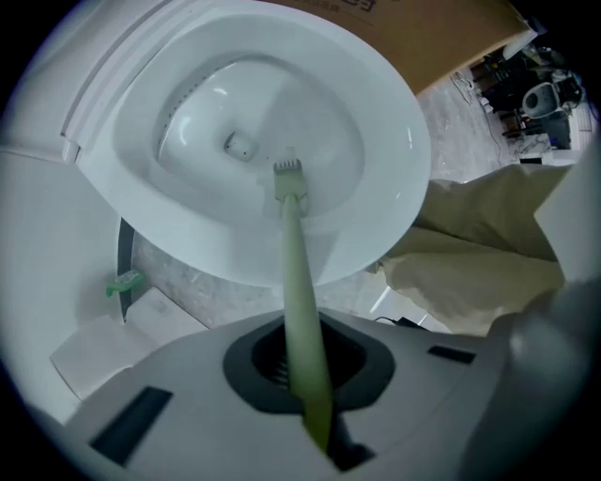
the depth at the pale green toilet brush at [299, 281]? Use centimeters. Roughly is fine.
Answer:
Around 9 centimeters.
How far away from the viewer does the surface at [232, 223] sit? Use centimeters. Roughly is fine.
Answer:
11 centimeters or so.
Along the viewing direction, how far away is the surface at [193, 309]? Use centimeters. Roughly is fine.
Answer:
Looks like 55 centimeters.
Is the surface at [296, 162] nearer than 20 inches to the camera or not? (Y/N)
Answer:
Y
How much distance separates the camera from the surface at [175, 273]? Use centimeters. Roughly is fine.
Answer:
Its depth is about 51 centimeters.
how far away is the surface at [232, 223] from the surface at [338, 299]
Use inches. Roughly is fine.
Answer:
About 25 inches apart.
